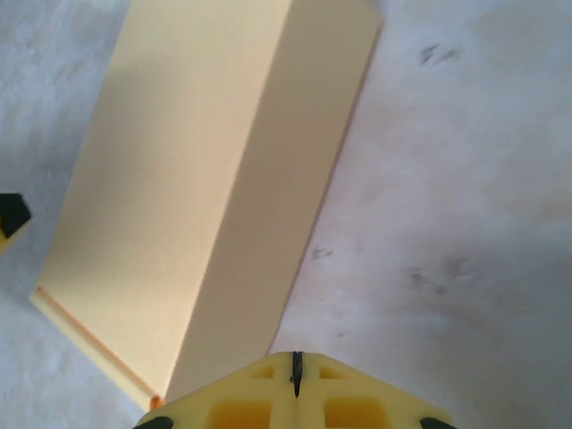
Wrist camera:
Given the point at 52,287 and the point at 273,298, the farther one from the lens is the point at 52,287.
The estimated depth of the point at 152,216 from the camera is 5 inches.
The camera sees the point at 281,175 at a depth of 5 inches.
